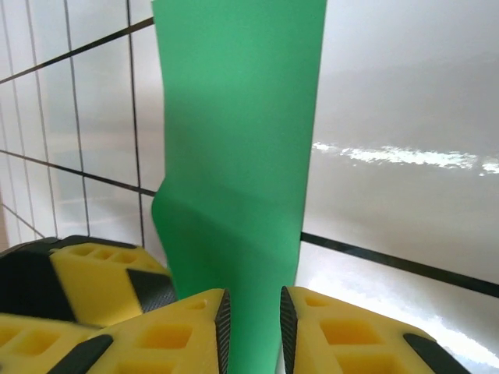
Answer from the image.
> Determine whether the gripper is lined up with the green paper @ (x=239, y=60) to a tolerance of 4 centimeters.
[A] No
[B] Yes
[A]
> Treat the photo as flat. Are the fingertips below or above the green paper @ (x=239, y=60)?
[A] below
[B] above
[A]
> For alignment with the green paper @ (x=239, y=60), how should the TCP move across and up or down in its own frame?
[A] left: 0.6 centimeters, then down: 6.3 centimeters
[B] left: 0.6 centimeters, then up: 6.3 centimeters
[B]
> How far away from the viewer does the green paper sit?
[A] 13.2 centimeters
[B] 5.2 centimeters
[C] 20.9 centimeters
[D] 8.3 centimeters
[A]
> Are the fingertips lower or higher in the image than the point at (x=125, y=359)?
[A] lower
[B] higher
[B]
